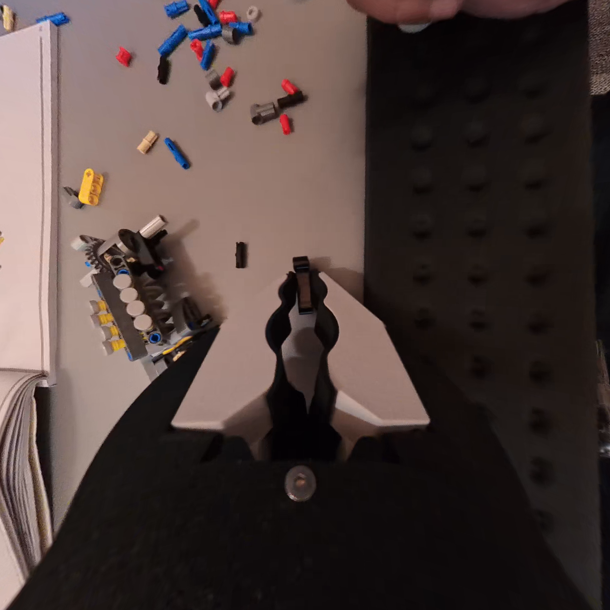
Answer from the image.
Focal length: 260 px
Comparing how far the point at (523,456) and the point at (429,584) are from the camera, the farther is the point at (523,456).
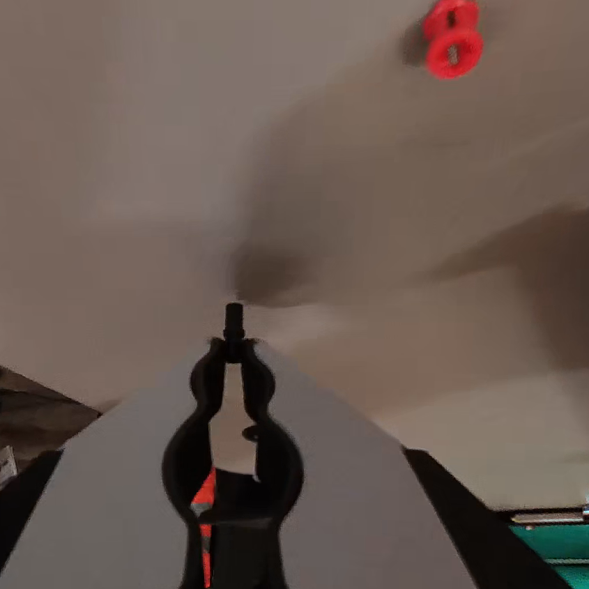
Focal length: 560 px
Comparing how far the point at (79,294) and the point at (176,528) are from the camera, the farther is the point at (79,294).
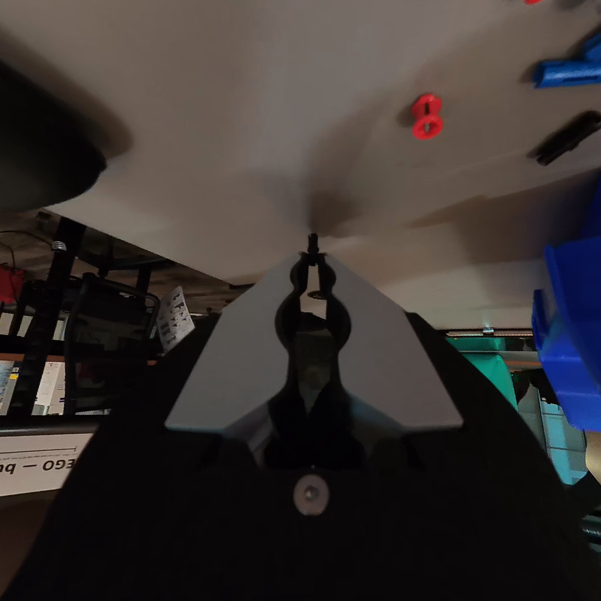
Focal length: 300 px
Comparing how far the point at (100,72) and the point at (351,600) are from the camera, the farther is the point at (100,72).
